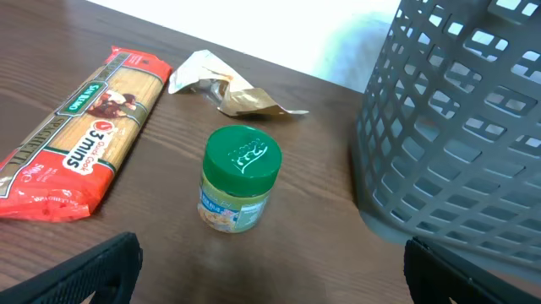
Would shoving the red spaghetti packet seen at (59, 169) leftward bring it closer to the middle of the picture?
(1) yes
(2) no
(2)

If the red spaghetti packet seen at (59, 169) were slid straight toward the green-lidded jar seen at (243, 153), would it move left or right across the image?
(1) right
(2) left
(1)

